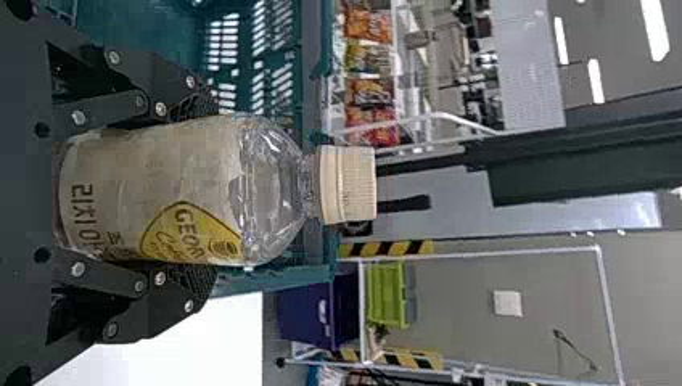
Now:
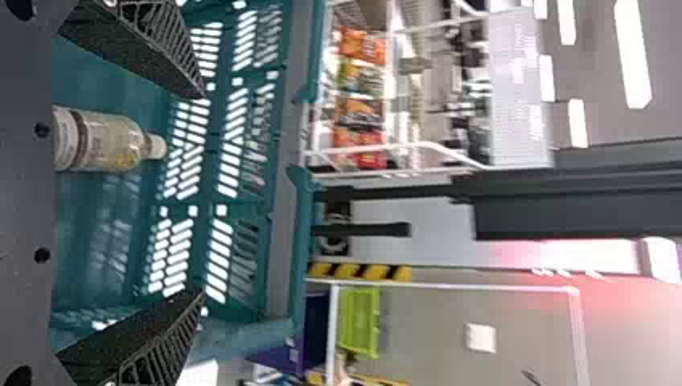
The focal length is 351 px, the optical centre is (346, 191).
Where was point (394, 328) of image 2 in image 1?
[421, 299]
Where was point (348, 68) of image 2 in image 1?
[354, 49]
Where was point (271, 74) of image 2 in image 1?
[288, 54]
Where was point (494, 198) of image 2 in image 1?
[509, 162]
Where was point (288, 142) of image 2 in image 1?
[310, 112]
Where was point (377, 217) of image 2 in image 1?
[397, 194]
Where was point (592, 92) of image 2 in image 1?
[609, 49]
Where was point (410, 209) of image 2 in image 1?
[429, 183]
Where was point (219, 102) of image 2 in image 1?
[243, 85]
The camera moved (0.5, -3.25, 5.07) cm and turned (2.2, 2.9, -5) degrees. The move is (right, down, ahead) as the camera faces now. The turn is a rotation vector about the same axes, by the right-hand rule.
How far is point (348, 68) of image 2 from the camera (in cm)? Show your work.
In image 1: (354, 49)
Lens distortion: small
Corrected for the turn = (354, 49) rotated by (-2.2, -2.9, 5) degrees = (348, 65)
Parallax in y = 65 − 68 = -3 px, too small to triangulate
Depth ≈ 154.0 cm
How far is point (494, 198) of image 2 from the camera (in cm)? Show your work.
In image 1: (509, 162)
Lens distortion: small
Corrected for the turn = (509, 162) rotated by (-2.2, -2.9, 5) degrees = (489, 189)
Parallax in y = 189 − 198 = -9 px, too small to triangulate
Depth ≈ 126.3 cm
